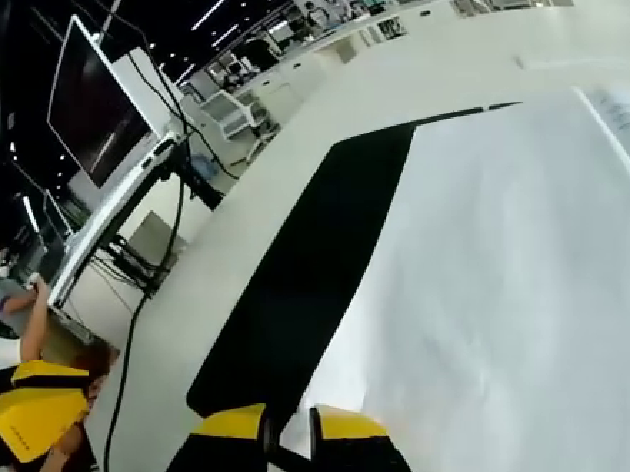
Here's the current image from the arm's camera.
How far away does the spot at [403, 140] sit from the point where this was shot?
Approximately 27.2 cm

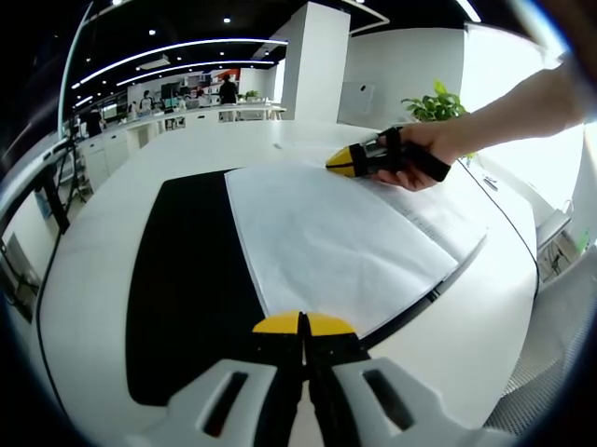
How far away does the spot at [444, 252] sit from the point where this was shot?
Approximately 17.3 cm

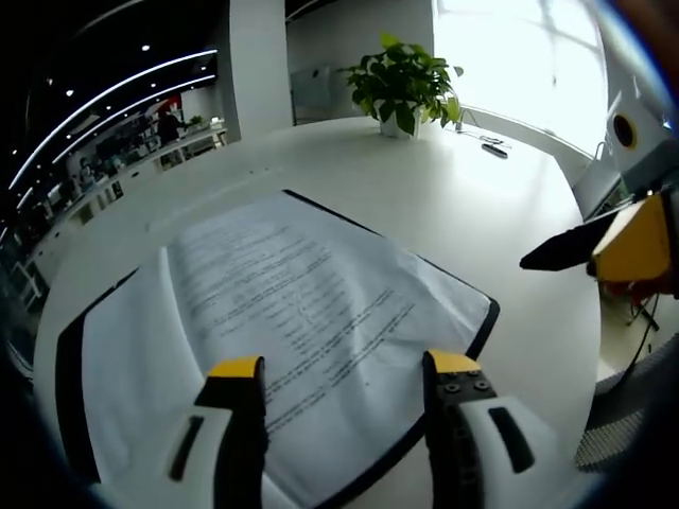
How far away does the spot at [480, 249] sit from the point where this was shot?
Approximately 20.5 cm

